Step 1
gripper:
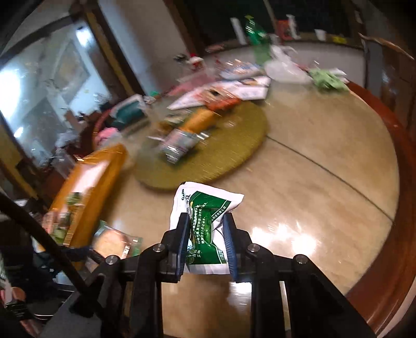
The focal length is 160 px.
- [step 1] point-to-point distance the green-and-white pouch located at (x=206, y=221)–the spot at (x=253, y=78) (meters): 0.558
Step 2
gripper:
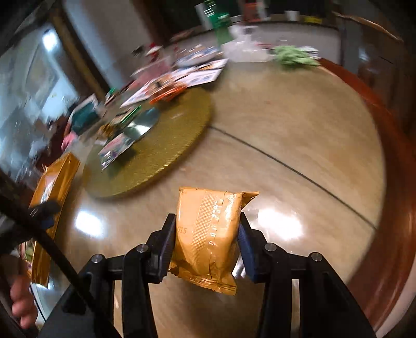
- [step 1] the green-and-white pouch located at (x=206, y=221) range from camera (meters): 0.119
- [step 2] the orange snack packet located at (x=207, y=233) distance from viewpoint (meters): 0.099
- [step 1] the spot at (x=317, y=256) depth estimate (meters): 0.130
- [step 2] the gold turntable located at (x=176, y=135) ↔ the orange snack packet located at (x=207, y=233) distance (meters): 0.184
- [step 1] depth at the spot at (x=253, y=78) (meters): 0.485
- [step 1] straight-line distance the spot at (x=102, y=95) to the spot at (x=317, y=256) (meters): 1.845
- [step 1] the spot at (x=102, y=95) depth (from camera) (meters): 1.229
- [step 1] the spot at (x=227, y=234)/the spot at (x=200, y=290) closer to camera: spot at (x=227, y=234)
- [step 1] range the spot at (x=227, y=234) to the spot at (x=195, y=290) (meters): 0.121
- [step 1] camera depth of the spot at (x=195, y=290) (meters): 0.154
